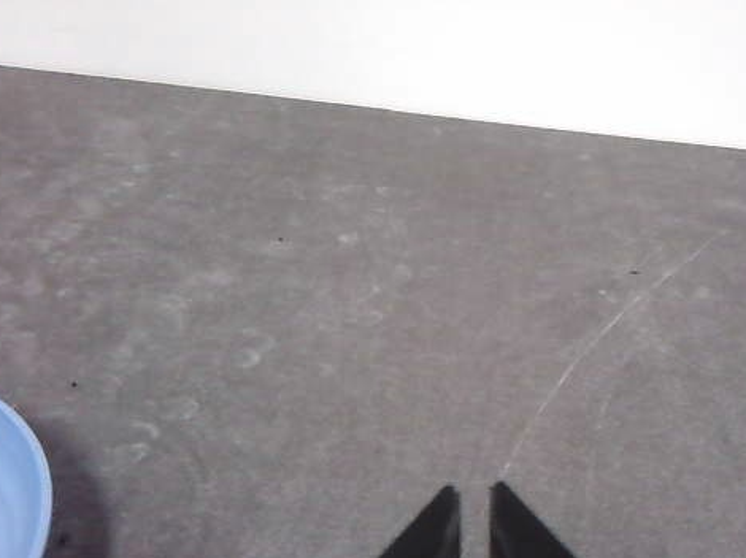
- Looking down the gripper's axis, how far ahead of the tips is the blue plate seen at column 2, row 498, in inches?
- Approximately 4.1 inches.
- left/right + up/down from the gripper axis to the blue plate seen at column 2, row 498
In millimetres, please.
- 160 millimetres to the left and 68 millimetres down.
